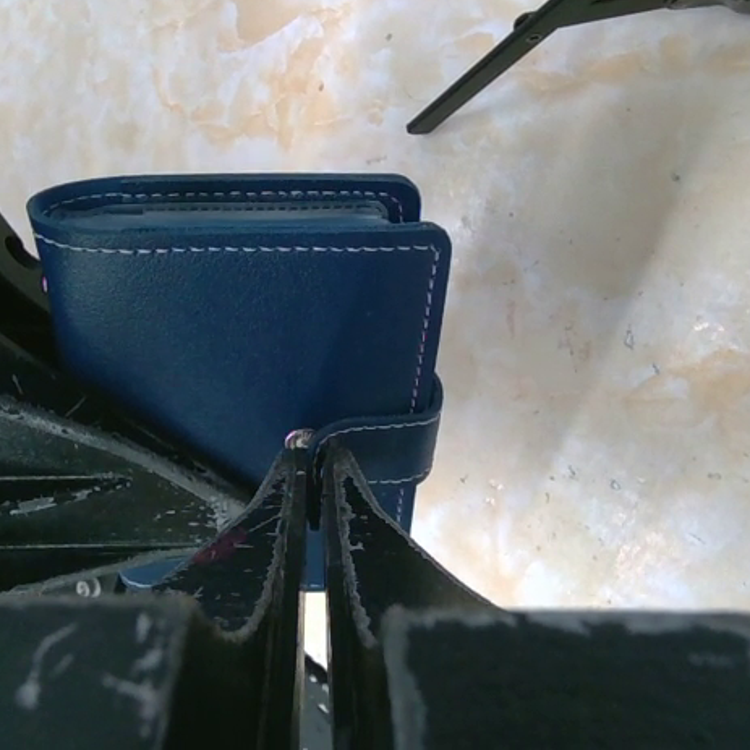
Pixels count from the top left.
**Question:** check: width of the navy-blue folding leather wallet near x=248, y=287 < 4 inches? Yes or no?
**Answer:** Yes.

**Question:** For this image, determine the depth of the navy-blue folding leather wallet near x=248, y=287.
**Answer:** 4.9 inches.

